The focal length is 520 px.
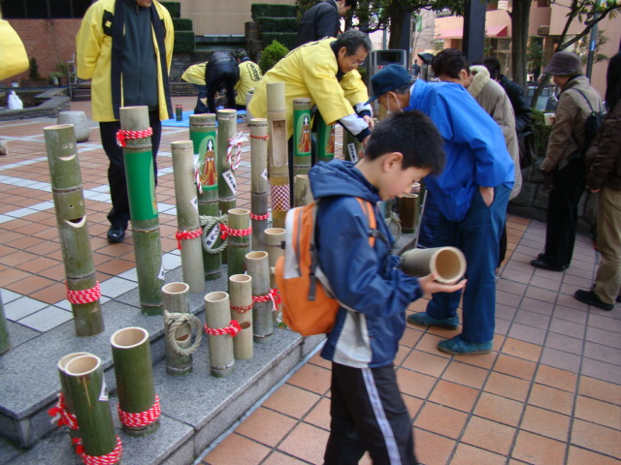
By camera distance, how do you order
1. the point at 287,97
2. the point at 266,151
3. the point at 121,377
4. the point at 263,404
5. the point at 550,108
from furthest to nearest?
the point at 550,108 > the point at 287,97 > the point at 266,151 > the point at 263,404 > the point at 121,377

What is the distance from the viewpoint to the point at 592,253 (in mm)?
5172

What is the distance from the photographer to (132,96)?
373cm

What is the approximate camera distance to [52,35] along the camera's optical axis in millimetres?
17781

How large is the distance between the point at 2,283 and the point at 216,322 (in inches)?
67.5

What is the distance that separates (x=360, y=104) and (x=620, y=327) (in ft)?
8.25

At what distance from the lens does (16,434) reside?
212 cm

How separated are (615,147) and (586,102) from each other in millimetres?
658

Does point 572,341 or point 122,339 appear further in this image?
point 572,341

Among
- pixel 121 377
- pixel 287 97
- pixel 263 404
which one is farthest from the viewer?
pixel 287 97

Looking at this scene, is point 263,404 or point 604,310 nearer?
point 263,404

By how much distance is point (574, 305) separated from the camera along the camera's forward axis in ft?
13.1

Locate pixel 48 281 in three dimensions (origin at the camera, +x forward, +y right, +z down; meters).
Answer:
(3.41, -1.71, 0.32)

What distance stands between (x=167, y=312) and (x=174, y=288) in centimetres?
14

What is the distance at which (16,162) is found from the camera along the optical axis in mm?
6875

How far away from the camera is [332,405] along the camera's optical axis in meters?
2.01

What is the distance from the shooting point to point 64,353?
2482mm

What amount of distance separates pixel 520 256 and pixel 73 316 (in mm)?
3912

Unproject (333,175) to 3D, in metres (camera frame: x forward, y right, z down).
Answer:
(1.67, 0.07, -0.18)

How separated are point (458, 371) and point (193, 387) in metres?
1.53

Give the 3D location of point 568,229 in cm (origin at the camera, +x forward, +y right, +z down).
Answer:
(445, 219, -3)

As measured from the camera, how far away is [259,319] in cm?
299
